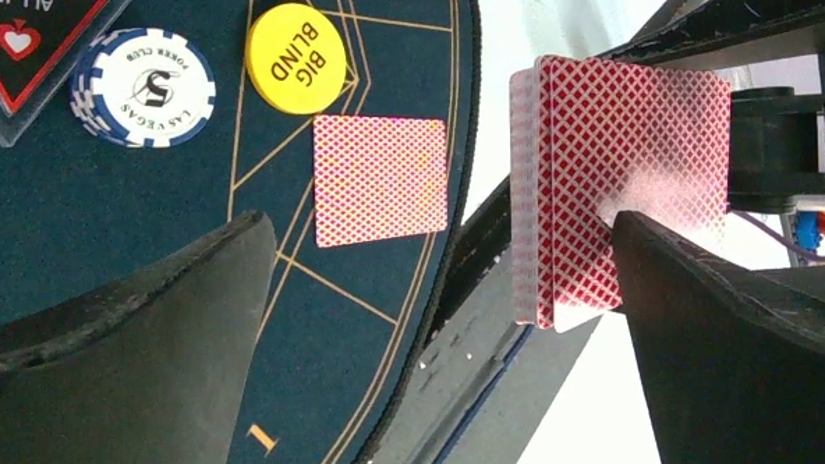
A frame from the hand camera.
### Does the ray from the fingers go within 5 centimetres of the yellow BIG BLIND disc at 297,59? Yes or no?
No.

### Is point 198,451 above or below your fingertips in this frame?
Point 198,451 appears below the fingertips in the frame.

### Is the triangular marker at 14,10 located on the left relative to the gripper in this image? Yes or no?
Yes.

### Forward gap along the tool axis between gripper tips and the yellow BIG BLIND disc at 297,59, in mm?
Roughly 124 millimetres ahead of the tips.

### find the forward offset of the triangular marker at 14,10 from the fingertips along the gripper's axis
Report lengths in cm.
Around 7.6 centimetres forward.

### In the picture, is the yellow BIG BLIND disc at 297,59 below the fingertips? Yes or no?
No.

